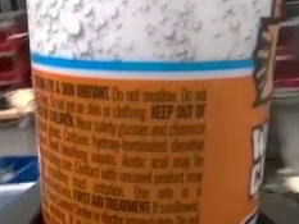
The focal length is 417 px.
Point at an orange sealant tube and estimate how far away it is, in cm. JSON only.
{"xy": [151, 127], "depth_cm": 6.3}
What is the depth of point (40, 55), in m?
0.070
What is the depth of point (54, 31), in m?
0.066
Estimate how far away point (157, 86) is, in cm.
6.1
